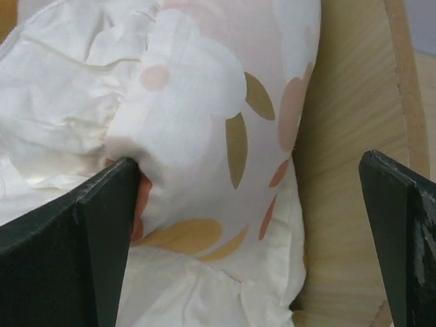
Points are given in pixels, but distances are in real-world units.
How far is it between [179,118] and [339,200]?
124mm

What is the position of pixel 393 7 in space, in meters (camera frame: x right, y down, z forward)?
(0.093, -0.082, 0.195)

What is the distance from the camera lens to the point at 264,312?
247 millimetres

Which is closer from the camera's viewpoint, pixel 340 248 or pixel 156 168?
pixel 156 168

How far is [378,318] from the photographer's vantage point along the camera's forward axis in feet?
0.656

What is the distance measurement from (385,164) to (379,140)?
8.2 cm

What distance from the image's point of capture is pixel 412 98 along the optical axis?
18.2cm

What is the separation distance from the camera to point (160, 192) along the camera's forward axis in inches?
5.94

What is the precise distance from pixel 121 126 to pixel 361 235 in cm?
14.3

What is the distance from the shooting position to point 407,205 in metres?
0.101

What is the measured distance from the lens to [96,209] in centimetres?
11.4

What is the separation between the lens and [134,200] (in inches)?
5.94

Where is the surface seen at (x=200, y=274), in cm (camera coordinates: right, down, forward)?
(-1.1, 6.6, 22.8)

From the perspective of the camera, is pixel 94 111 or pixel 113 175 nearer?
pixel 113 175

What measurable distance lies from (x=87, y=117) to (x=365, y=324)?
0.183 metres

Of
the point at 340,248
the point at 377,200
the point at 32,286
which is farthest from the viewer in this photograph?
the point at 340,248

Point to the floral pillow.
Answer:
(215, 104)

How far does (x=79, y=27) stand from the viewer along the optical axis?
0.172 meters
